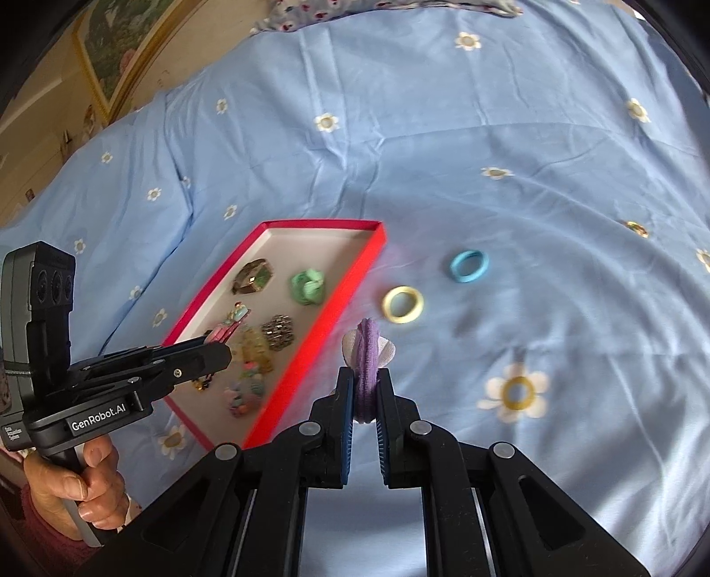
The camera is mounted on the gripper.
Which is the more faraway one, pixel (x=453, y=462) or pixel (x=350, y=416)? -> Pixel (x=350, y=416).
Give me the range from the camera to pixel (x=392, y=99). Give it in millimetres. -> Around 394mm.
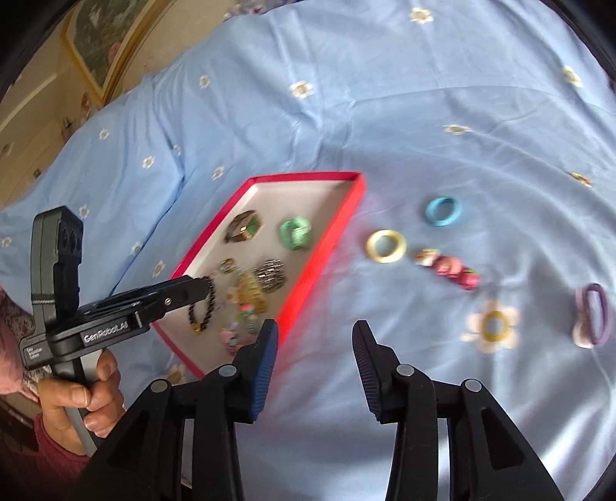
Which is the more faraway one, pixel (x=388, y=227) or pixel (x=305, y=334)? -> Pixel (x=388, y=227).
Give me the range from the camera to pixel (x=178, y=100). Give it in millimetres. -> Around 549mm.
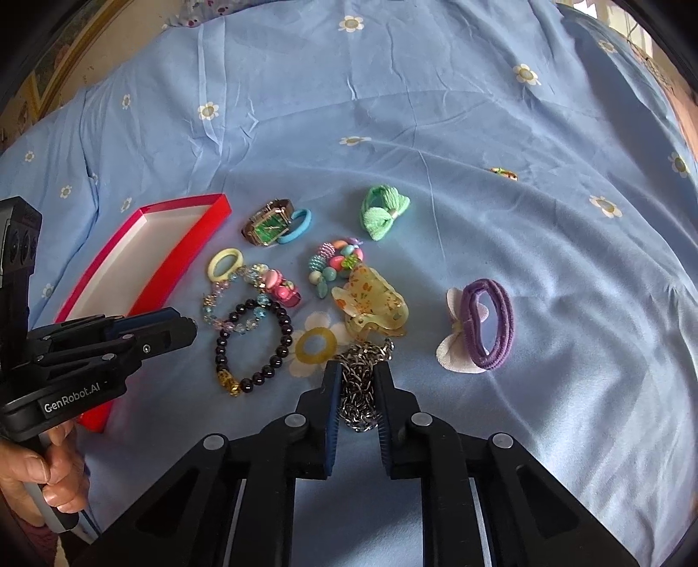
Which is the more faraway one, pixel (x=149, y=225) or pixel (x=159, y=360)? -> Pixel (x=149, y=225).
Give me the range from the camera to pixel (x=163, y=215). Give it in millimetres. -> Around 313mm.
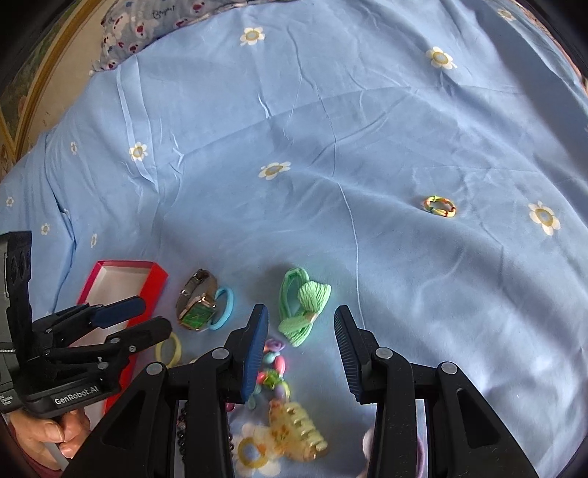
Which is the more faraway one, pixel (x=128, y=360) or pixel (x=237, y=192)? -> Pixel (x=237, y=192).
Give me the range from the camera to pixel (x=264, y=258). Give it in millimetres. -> Around 196mm.
